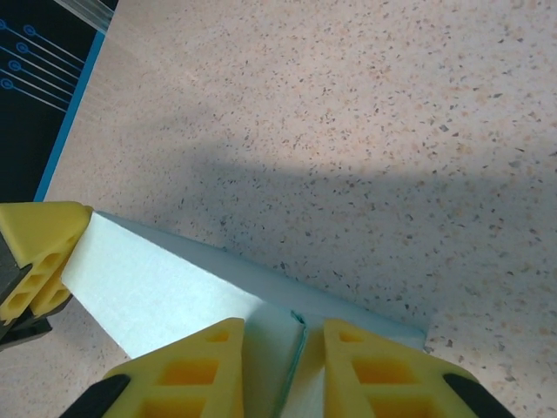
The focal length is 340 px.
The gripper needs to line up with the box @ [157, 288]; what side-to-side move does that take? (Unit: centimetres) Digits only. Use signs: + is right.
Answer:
-4.7
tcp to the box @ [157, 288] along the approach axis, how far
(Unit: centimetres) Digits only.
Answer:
3.2
